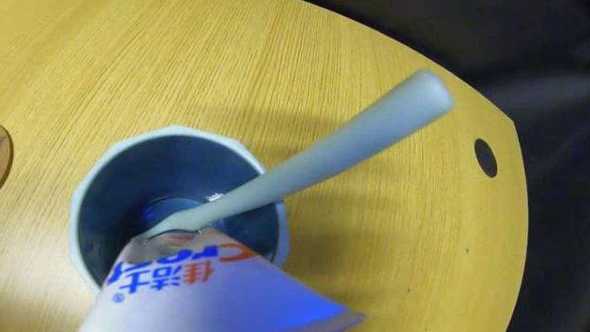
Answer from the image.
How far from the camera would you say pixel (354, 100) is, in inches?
11.4 in
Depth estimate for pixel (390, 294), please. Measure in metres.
0.221 m
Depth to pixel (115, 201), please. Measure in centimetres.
11.6 cm
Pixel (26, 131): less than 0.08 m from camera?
No
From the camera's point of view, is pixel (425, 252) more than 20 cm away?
Yes
